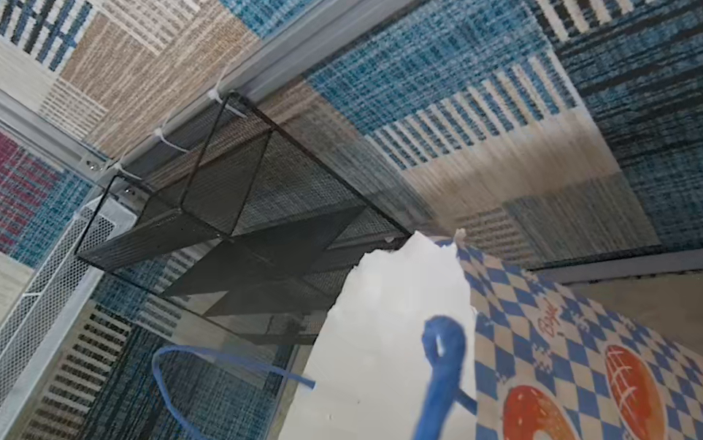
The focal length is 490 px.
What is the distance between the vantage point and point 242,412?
860 mm

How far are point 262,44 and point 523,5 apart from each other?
0.210 meters

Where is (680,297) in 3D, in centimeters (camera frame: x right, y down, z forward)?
(31.6, 7.0, 45.3)

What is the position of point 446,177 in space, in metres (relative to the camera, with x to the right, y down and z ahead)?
(0.107, -0.042, 0.549)

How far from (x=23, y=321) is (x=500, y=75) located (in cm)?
64.7

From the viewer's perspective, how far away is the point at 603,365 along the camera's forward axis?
216 millimetres

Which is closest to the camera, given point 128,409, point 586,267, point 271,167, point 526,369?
point 526,369

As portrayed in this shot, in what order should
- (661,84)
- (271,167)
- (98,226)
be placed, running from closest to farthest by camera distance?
(661,84) < (271,167) < (98,226)

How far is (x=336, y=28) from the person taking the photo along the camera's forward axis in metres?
0.368

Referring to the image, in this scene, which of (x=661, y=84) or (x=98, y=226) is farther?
(x=98, y=226)

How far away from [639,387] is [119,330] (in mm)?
727

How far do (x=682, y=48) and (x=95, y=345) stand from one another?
776 mm

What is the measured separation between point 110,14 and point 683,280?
607 millimetres

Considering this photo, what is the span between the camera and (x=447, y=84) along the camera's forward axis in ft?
1.467

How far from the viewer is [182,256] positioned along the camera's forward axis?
0.839m

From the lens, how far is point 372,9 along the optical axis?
0.343 metres

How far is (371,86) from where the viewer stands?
18.88 inches

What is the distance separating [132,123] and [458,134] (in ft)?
1.371

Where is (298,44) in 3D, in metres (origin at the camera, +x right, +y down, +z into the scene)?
(-0.040, -0.126, 0.395)

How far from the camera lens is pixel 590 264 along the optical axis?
555 mm

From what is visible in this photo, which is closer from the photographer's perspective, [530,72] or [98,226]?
[530,72]

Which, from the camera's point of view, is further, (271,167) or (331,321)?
(271,167)

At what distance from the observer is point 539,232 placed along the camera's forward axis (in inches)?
22.16
